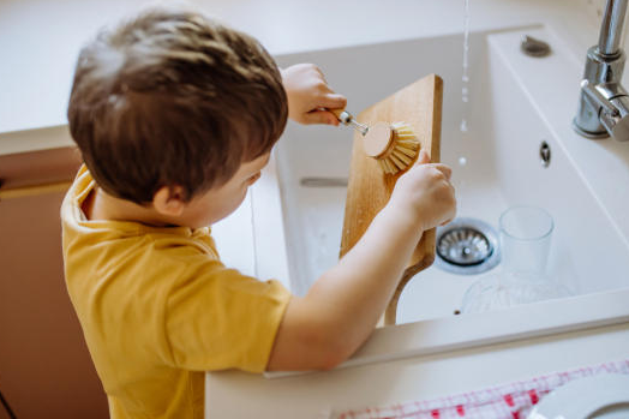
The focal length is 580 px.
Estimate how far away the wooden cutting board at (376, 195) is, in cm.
74.0
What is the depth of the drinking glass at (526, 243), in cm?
86.3
